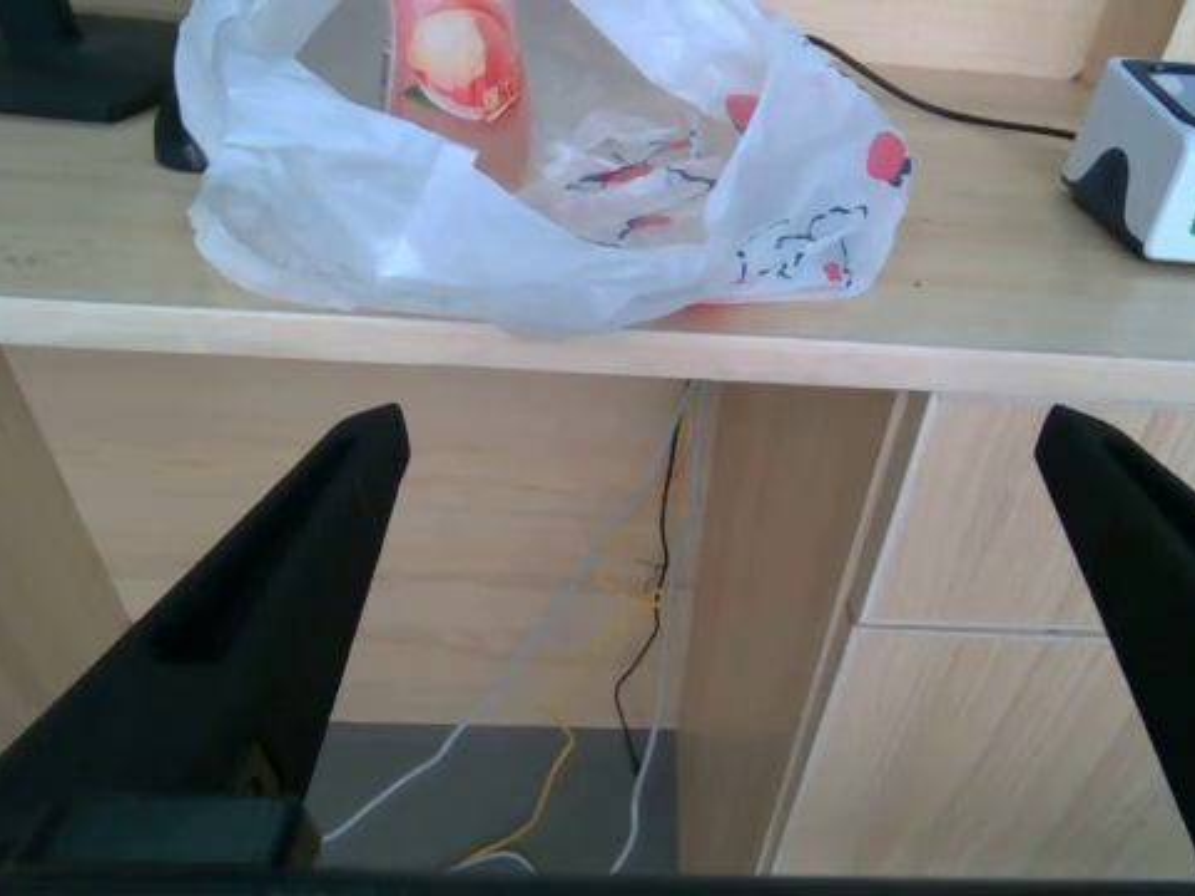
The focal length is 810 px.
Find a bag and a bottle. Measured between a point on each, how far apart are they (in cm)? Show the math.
Bag: pixel (596, 250), depth ≈ 21.3 cm
Bottle: pixel (456, 70), depth ≈ 34.5 cm
Difference across the image ≈ 13.3 cm
Depth difference = 34.5 - 21.3 = 13.2 cm
Distance = √(difference across the image² + depth difference²) = √(13.3² + 13.2²) = 18.7 cm
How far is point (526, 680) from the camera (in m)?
1.122
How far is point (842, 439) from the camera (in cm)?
40.5
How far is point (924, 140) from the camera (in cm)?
50.8
